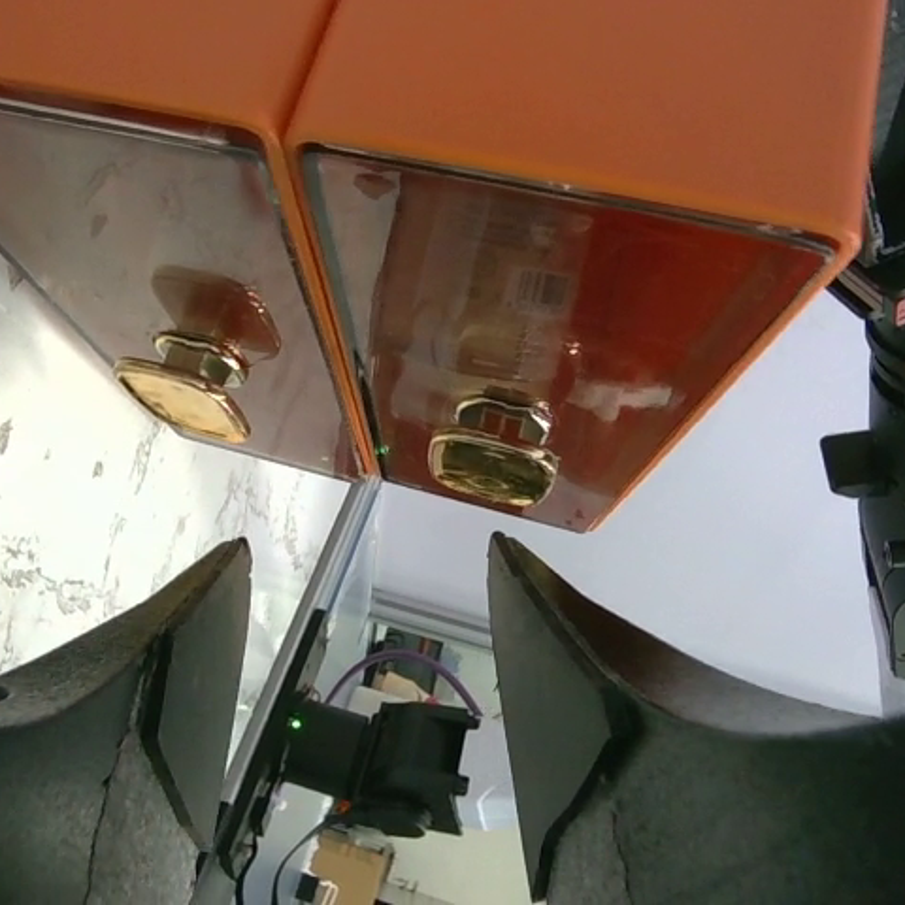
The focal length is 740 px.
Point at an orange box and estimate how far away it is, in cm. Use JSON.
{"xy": [575, 206], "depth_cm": 9.1}
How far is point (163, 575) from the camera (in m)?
0.290
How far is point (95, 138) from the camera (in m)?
0.104
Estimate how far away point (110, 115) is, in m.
0.099
